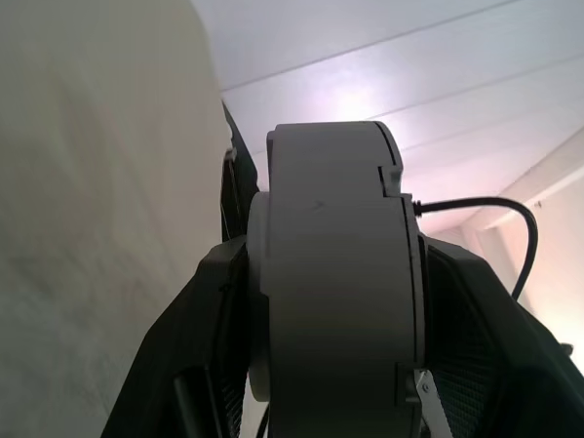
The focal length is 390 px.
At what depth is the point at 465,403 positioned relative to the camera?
0.067 m

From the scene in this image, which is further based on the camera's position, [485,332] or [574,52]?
[574,52]

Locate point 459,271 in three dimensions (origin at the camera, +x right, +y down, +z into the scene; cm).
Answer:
(3.1, 1.0, 7.1)

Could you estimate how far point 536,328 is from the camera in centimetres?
6.3

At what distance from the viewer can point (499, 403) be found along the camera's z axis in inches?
2.38

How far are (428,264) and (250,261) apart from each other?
3.8 centimetres

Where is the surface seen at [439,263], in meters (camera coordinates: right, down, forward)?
(0.030, 0.009, 0.077)

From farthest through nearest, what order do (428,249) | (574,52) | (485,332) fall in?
1. (574,52)
2. (428,249)
3. (485,332)

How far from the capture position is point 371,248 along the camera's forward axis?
0.078 m

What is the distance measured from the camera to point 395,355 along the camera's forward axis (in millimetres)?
73

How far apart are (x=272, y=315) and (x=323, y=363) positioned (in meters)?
0.013

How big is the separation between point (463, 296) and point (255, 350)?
4.3 cm

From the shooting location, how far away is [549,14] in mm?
799

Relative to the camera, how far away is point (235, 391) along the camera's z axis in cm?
7.4

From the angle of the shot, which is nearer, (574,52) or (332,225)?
(332,225)

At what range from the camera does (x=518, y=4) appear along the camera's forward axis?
0.776 m

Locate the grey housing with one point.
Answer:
[335, 292]

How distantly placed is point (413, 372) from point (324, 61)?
829 millimetres
